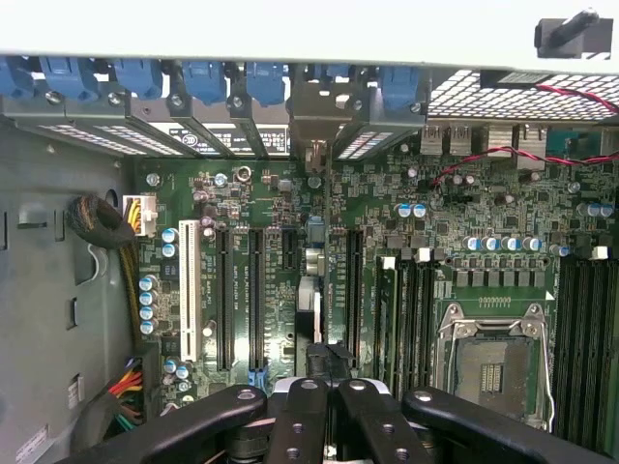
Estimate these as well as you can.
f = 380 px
In the depth comparison of the spot at (41,218) and the spot at (507,392), the closer one is the spot at (41,218).
In the comparison between the spot at (522,352) and the spot at (55,185), the closer to the camera is the spot at (55,185).
Seen from the camera, of the spot at (333,78) and the spot at (481,214) the further one is the spot at (481,214).
In this image, the depth of the spot at (396,337) is roughly 0.248 metres.
The estimated distance from the spot at (507,392) to the spot at (333,78) is 0.239 metres.
